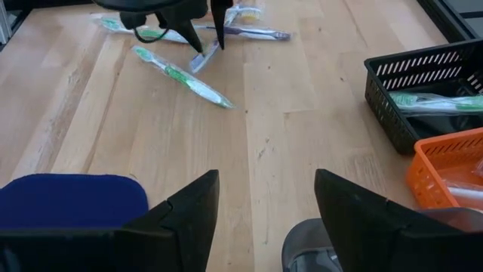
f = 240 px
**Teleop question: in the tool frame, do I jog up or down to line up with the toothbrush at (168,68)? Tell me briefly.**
It's up in the gripper's frame.

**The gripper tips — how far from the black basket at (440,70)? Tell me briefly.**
Approximately 31.0 centimetres.

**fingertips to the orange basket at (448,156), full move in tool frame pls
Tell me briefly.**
Move 18.4 centimetres right, 4.1 centimetres down and 11.3 centimetres forward.

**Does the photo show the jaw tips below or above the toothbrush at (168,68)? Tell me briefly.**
In the photo, the jaw tips are below the toothbrush at (168,68).

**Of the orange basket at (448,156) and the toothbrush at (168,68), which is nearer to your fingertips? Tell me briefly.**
Should be the orange basket.

